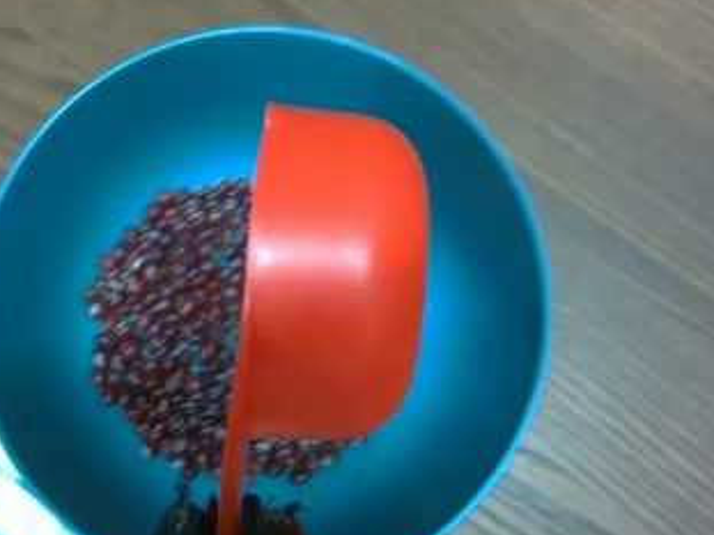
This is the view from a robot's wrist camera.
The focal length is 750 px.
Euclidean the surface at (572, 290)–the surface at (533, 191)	4.6 centimetres
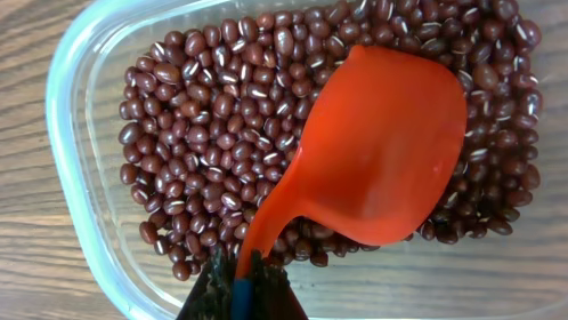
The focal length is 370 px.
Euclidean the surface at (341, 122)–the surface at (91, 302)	20.2 centimetres
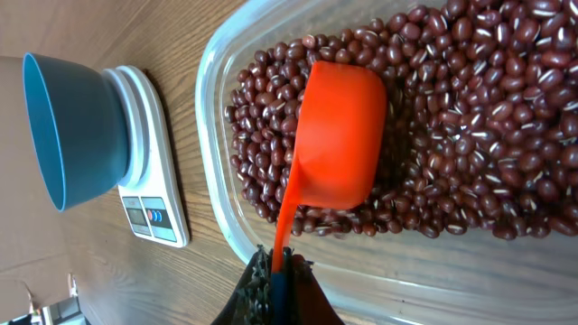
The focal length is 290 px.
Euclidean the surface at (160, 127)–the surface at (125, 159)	5.1 centimetres
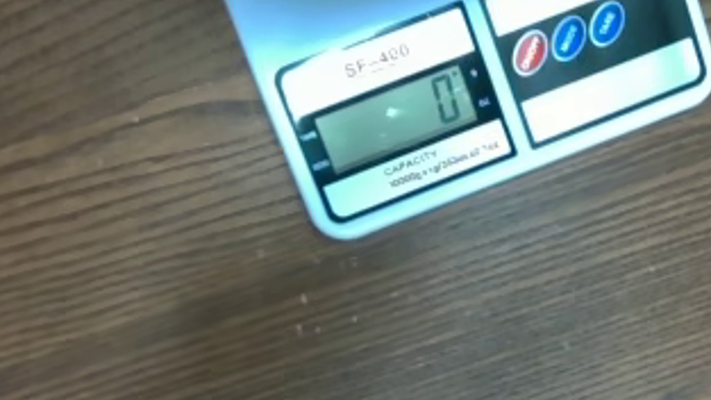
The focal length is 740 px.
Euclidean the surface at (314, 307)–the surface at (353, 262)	2.2 centimetres
